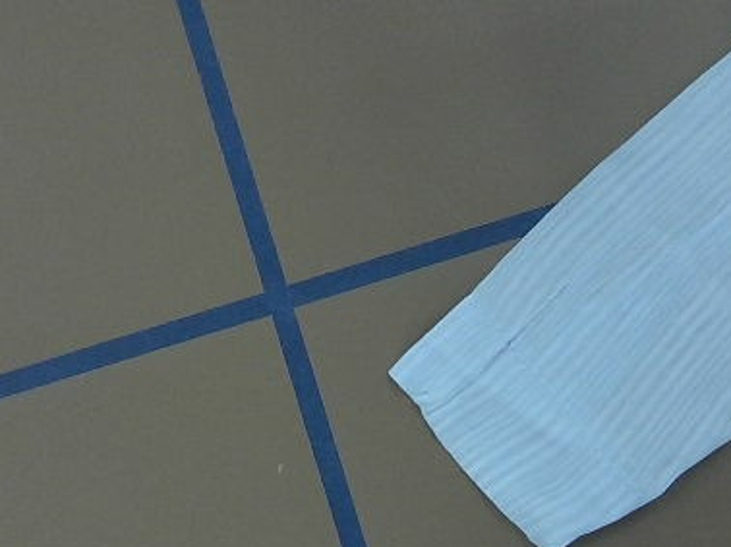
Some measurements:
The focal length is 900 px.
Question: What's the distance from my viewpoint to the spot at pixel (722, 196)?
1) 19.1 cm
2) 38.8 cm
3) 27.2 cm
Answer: 2)

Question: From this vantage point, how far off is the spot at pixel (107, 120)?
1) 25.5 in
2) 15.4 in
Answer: 2)

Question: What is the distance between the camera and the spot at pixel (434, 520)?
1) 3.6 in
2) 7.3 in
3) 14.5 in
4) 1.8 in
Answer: 3)

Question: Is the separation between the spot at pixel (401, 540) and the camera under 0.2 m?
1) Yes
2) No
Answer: 2)

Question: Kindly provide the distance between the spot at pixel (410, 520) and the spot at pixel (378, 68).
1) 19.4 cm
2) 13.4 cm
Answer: 1)

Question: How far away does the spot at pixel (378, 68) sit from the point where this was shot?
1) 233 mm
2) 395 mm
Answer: 2)

